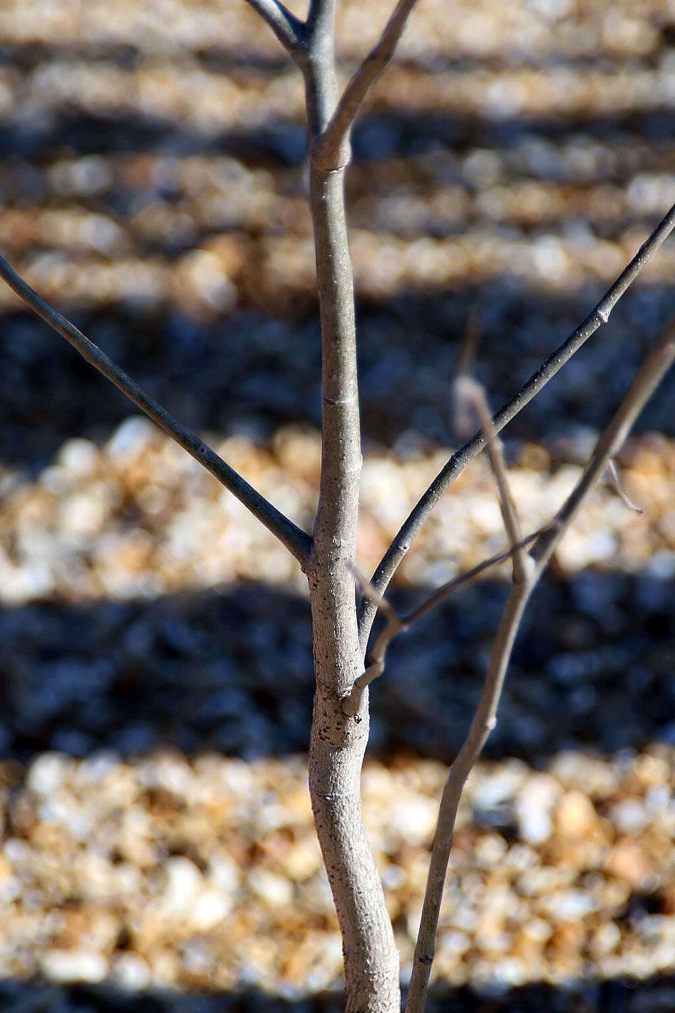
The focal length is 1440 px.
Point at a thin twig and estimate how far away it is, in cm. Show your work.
Location: (457, 788)
Edges: (406, 1010), (530, 569)
Size in pixels = √((530 − 406)² + (1010 − 569)²) = 458 px
True size ≈ 18.7 cm
Distance from the camera = focal length × true size / size in pixels = 1440 × 18.7 / 458 = 58.8 cm
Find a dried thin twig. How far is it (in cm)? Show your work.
Location: (415, 615)
Edges: (342, 700), (545, 528)
Size in pixels = √((545 − 342)² + (700 − 528)²) = 266 px
True size ≈ 10.1 cm
Distance from the camera = focal length × true size / size in pixels = 1440 × 10.1 / 266 = 54.7 cm
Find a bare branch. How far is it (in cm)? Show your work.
Location: (498, 469)
Edges: (470, 378), (522, 579)
Size in pixels = √((522 − 470)² + (579 − 378)²) = 208 px
True size ≈ 7.5 cm
Distance from the camera = focal length × true size / size in pixels = 1440 × 7.5 / 208 = 51.9 cm
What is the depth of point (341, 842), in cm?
67.4
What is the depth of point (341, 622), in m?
0.641
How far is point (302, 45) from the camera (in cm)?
56.7
